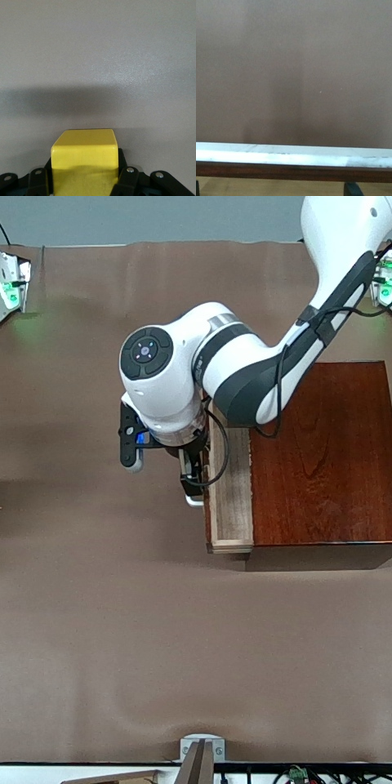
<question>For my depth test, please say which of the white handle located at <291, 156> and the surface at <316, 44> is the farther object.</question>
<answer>The surface at <316, 44>.</answer>
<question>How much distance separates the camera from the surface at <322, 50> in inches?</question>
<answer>11.3 in.</answer>
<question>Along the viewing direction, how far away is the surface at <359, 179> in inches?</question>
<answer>8.5 in.</answer>
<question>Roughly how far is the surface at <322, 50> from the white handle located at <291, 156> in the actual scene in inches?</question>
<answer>6.2 in.</answer>
